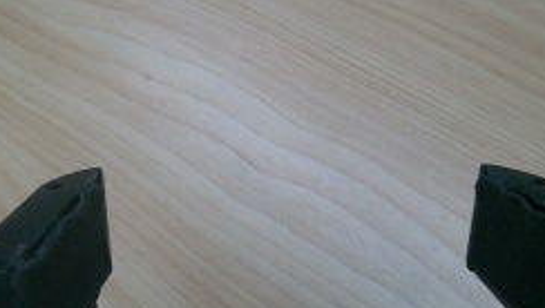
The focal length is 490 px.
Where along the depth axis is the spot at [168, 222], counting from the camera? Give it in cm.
Depth: 18.7 centimetres.
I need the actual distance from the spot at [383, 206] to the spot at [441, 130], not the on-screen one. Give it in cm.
I get 4.6 centimetres.
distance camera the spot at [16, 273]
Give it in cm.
Somewhere near 6.3 centimetres.
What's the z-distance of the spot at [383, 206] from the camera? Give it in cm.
Estimated at 19.4 centimetres.
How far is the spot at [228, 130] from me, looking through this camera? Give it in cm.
Its depth is about 20.9 centimetres.
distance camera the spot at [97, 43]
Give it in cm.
23.2 centimetres, roughly.
